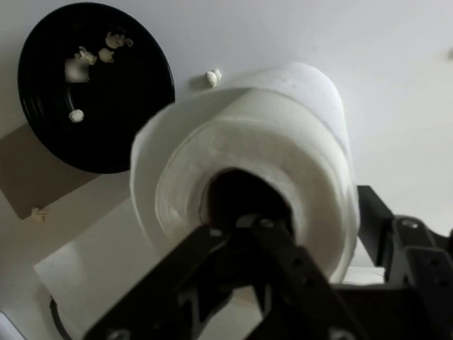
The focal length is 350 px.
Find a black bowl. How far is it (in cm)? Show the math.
Pixel: (128, 92)
Opposite edges: (48, 148), (133, 19)
Apparent span = √((133 - 48)² + (148 - 19)²) = 154 px
Physical span ≈ 17.9 cm
Distance = focal length × physical span / apparent span = 350 × 17.9 / 154 = 40.7 cm
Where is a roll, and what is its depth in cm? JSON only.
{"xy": [262, 126], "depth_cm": 14.2}
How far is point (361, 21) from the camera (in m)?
0.372
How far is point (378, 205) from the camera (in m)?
0.144
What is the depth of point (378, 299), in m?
0.091
